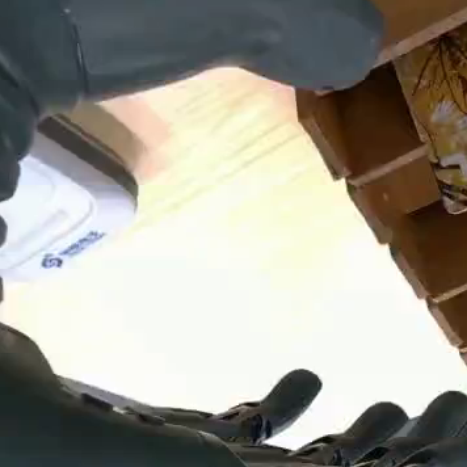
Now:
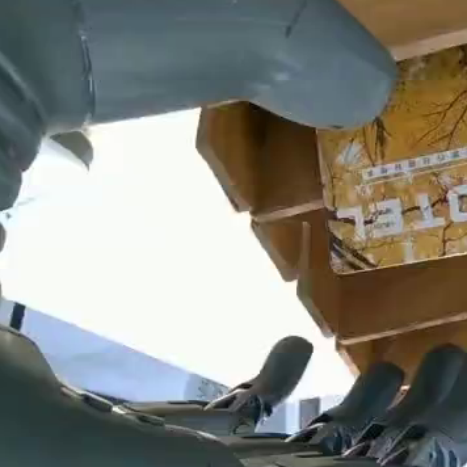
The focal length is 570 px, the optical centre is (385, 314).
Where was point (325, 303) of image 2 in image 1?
[417, 266]
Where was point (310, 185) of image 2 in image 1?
[409, 143]
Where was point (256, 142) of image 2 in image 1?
[341, 121]
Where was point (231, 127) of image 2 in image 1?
[324, 107]
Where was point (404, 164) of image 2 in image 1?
out of view
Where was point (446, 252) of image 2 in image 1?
out of view
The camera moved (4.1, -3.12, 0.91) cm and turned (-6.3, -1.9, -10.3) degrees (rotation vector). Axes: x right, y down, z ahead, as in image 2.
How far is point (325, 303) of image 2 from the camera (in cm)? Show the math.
In image 1: (417, 266)
Lens distortion: small
With the camera's turn undone = (417, 266) rotated by (6.3, 1.9, 10.3) degrees = (450, 211)
Disparity in x = 450 - 325 = 125 px
Pixels from centre = 450 - 385 = 65 px
Depth = (focal length * move right - pixels from centre * move ahead) / disparity = (570 * 4.1 - 65 * 0.91) / 125 = (2337 - 59.15) / 125 = 2277.85 / 125 = 18.2 cm
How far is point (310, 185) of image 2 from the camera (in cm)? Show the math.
In image 1: (409, 143)
Lens distortion: small
With the camera's turn undone = (409, 143) rotated by (6.3, 1.9, 10.3) degrees = (467, 81)
Disparity in x = 467 - 310 = 157 px
Pixels from centre = 467 - 385 = 82 px
Depth = (focal length * move right - pixels from centre * move ahead) / disparity = (570 * 4.1 - 82 * 0.91) / 157 = (2337 - 74.62) / 157 = 2262.38 / 157 = 14.4 cm
